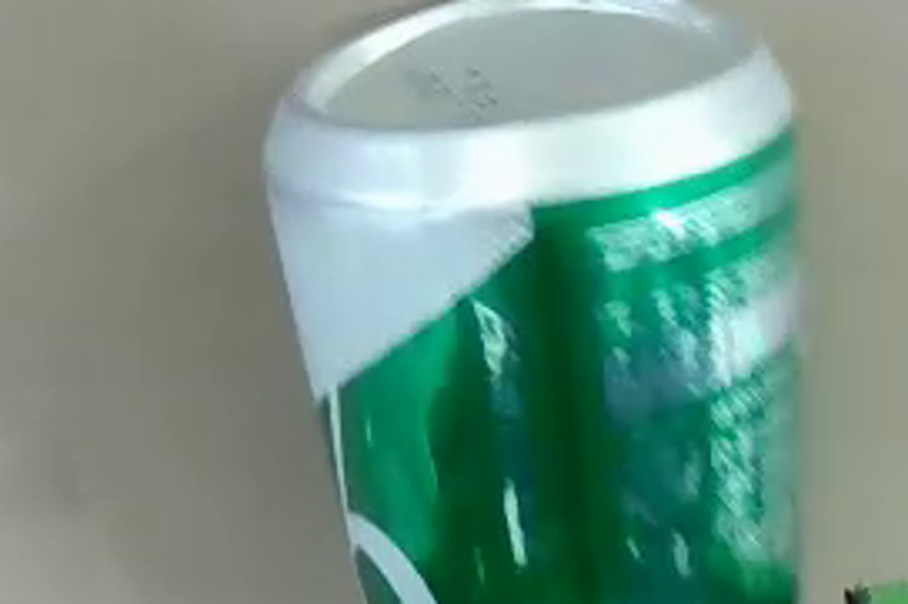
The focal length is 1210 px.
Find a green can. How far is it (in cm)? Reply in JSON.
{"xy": [559, 532], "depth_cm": 11.5}
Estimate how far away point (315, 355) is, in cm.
12.0
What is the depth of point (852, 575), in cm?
18.0
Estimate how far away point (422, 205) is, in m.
0.10
